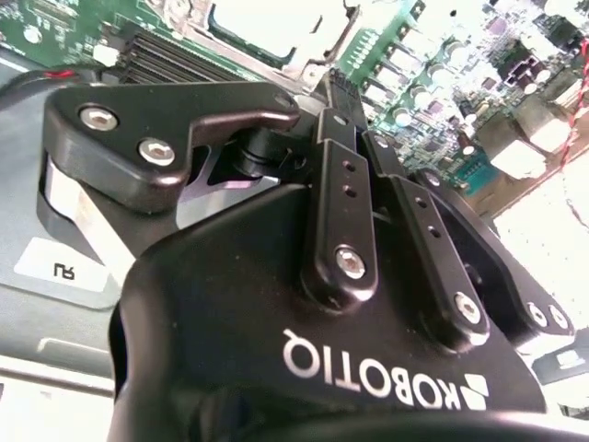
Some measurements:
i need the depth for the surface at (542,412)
It's 0.066 meters away.
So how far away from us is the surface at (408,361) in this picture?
About 0.061 meters from the camera.
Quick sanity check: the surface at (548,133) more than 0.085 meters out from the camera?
Yes
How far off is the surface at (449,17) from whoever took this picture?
0.169 meters.
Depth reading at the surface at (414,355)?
The surface at (414,355) sits about 0.063 meters away.
